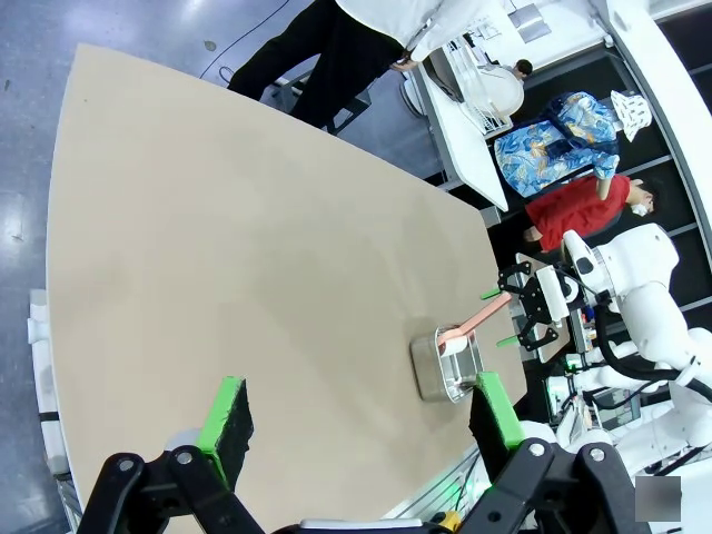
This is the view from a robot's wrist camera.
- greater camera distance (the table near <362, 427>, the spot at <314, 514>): the table near <362, 427>
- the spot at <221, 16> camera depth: 175cm
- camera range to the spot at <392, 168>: 81cm
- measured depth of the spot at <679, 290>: 318cm
